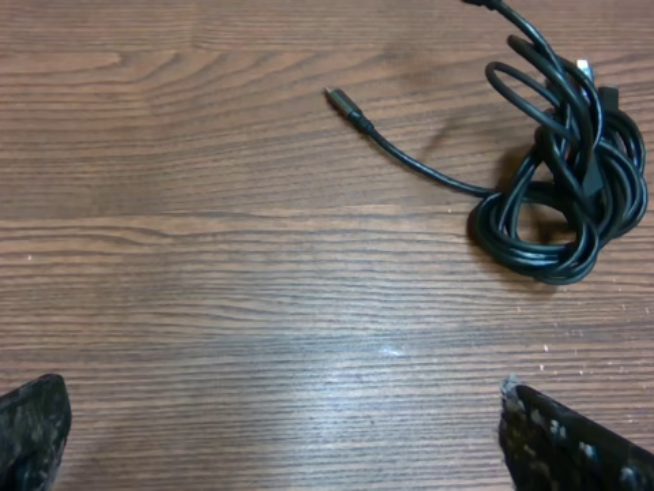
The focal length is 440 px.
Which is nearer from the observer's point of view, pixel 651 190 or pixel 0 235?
pixel 0 235

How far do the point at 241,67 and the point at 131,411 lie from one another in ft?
0.714

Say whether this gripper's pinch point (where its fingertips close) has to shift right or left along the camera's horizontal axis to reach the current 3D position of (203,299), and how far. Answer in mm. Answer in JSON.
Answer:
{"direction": "left", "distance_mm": 55}

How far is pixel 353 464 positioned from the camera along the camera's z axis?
0.667 ft

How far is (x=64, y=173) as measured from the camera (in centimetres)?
24.3

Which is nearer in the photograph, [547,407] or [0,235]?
[547,407]

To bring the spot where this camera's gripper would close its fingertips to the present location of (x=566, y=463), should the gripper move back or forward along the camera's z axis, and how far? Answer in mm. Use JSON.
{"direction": "back", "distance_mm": 17}

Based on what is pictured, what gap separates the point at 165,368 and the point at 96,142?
0.143 metres

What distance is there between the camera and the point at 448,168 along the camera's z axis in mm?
275

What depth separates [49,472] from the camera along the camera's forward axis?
0.275 feet

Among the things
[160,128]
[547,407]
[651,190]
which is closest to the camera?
[547,407]

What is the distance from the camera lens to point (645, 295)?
25.6cm

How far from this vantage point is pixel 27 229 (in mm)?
228

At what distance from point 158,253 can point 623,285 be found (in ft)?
0.839

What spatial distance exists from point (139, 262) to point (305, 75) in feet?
0.529

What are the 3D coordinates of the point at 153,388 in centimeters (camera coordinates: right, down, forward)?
(-8.3, 6.8, 20.5)

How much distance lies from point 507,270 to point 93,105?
0.869 feet

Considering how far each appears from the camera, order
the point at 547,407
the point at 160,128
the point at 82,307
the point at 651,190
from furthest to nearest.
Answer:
1. the point at 651,190
2. the point at 160,128
3. the point at 82,307
4. the point at 547,407

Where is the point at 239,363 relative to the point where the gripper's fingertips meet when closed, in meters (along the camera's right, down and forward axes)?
(-0.035, 0.024, 0.119)

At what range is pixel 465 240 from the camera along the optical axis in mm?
256

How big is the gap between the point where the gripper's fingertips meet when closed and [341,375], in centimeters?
12.8

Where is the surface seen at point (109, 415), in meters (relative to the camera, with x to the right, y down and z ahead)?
(-0.101, 0.079, 0.198)

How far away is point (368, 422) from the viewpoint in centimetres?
21.1

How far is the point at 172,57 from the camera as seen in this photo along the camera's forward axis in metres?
0.286

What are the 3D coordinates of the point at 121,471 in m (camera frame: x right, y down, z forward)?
(-0.092, 0.101, 0.189)

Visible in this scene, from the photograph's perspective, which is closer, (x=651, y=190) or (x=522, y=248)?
(x=522, y=248)

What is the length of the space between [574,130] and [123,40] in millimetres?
282
